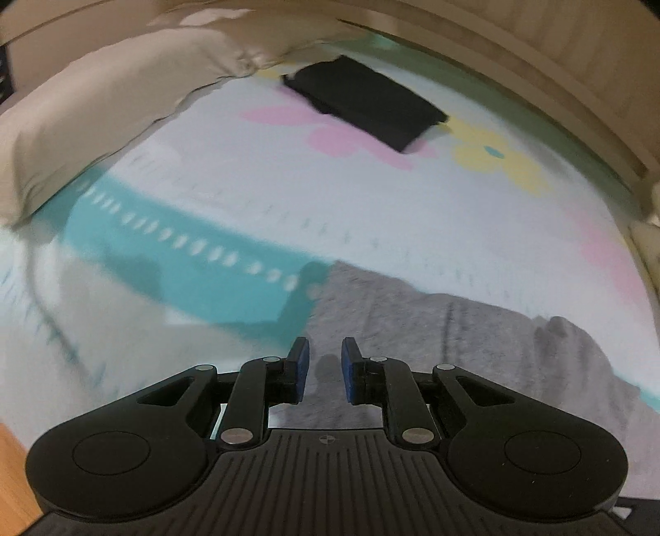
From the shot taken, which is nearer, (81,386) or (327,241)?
(81,386)

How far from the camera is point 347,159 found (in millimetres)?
378

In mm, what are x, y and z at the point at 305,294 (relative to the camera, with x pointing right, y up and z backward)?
(-20, -14, -252)

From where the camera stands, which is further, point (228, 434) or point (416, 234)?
point (416, 234)

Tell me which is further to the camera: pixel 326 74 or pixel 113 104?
pixel 326 74

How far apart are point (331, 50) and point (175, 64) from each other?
1.635 ft

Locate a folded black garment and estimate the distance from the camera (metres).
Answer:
[367,101], 0.441 metres

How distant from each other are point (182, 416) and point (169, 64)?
496mm

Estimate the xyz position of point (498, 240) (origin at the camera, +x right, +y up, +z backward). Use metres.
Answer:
(0.223, 0.049, -0.362)

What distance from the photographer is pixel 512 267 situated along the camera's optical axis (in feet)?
1.111

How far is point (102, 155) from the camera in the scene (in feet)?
0.916

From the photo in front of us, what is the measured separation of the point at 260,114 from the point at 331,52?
0.443 m

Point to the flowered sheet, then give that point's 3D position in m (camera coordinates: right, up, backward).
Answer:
(330,198), at (0.000, 0.086, -0.327)

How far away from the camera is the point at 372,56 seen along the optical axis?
2.330ft

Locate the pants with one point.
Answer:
(433,342)

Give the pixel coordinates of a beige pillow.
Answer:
(91, 124)

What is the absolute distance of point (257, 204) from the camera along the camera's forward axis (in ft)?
0.977

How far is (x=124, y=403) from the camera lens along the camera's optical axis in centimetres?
6.5

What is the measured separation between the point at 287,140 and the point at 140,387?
335mm

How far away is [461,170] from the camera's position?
441mm

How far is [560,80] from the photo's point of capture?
722 mm
